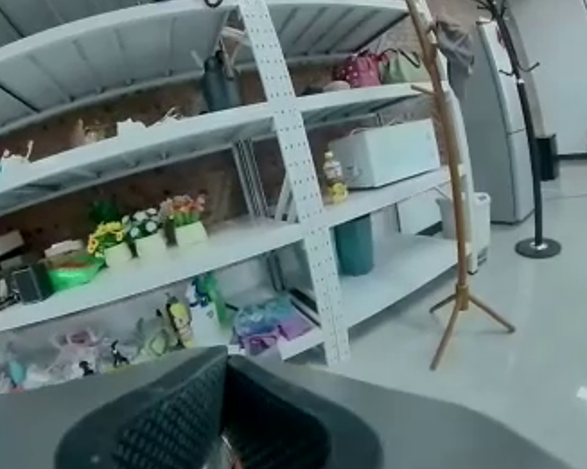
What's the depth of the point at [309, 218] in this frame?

94cm

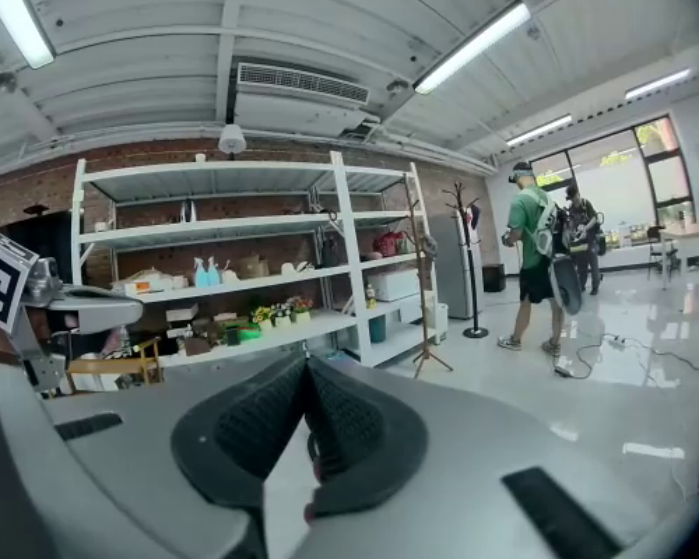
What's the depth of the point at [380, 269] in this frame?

262cm

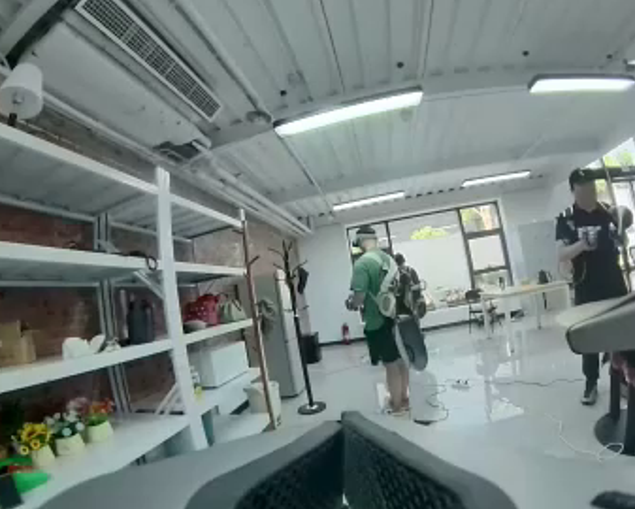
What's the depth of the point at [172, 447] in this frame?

145cm

